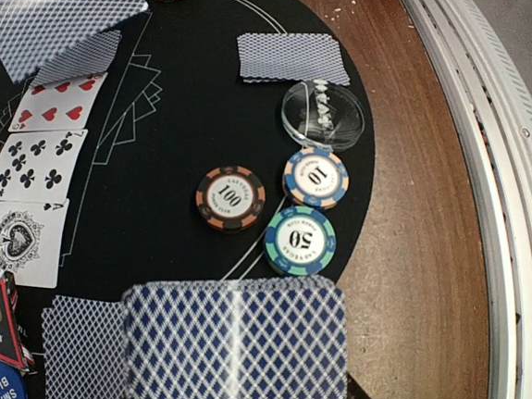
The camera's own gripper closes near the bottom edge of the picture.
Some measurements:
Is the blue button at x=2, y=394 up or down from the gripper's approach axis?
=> Down.
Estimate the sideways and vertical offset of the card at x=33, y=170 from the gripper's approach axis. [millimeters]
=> Left by 161 millimeters, up by 41 millimeters.
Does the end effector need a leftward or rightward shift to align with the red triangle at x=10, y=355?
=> Left.
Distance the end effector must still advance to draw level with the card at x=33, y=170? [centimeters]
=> ~13.0 centimeters.
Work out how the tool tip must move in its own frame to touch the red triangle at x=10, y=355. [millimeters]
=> Left by 147 millimeters, down by 49 millimeters, forward by 33 millimeters.
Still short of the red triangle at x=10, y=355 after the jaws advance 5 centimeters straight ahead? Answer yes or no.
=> No.
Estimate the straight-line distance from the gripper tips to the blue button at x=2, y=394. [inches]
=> ~7.0 inches.
